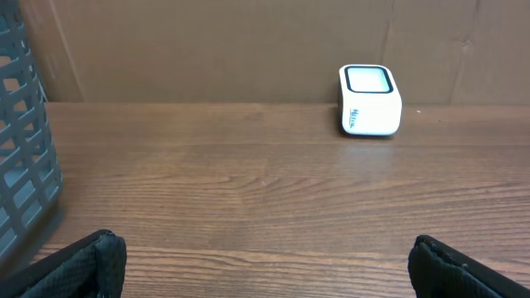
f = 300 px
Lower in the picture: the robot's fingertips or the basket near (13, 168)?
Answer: The robot's fingertips.
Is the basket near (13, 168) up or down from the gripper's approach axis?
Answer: Down.
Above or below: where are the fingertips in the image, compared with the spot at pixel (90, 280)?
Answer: Above.
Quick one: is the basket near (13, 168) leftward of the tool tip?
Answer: Yes.
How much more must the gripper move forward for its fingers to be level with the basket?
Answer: ~15.2 centimeters.
